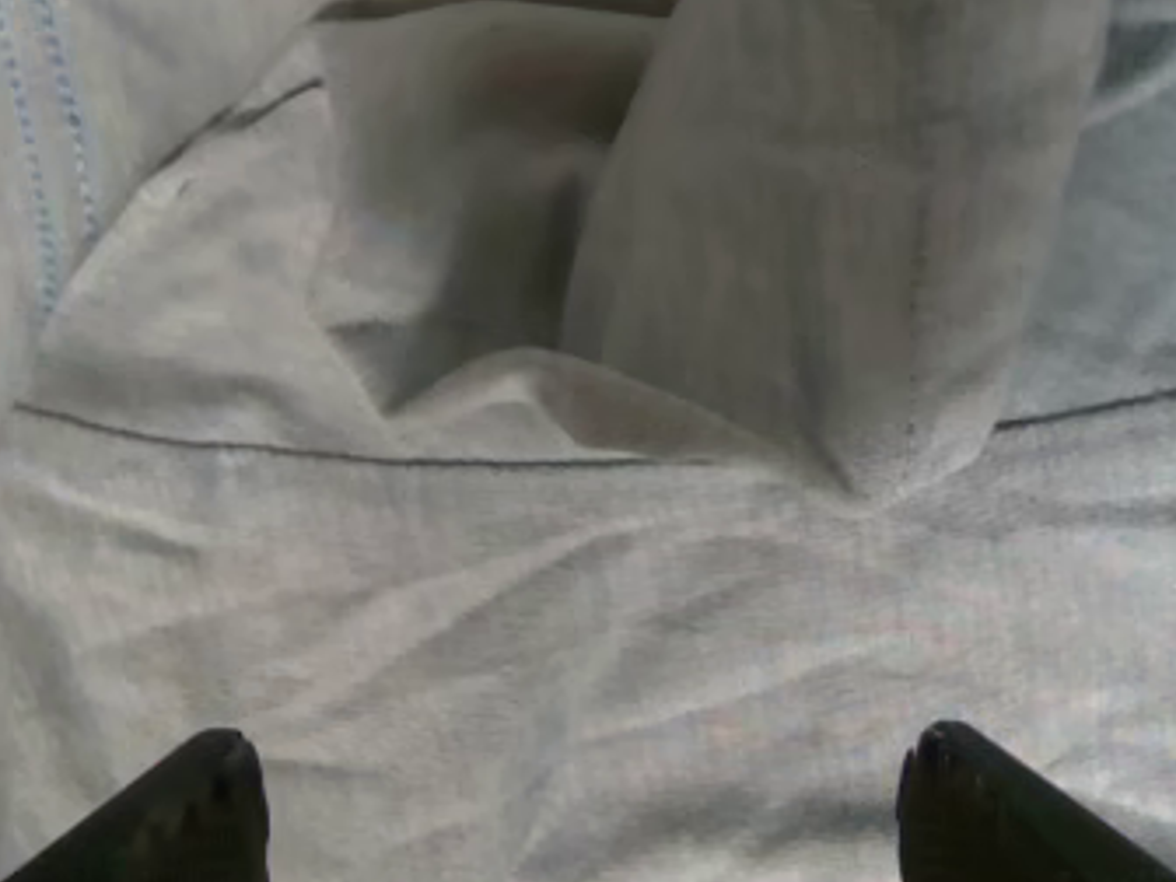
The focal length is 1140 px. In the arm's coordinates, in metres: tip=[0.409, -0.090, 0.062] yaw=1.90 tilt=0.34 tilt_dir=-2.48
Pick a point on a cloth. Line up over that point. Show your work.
Cloth: pixel (960, 418)
Where the gripper would land: (631, 552)
Gap right in the image ~ 0.043 m
Gap up in the image ~ 0.023 m
Image right, in the arm's axes = (cos(yaw), sin(yaw)) = (cos(1.90), sin(1.90)) = (-0.323, 0.946)
Image up, in the arm's axes = (-sin(yaw), cos(yaw)) = (-0.946, -0.323)
Move = gap right * image right + gap up * image up = 0.043 * (-0.323, 0.946) + 0.023 * (-0.946, -0.323) = (-0.036, 0.033) m
Target = tip + move = (0.409, -0.090) + (-0.036, 0.033) = (0.373, -0.057) m
Distance to move = sqrt((-0.036)**2 + 0.033**2) = 0.049 m
Already lined up (within 0.02 m)? 0.049 >= 0.02, so no
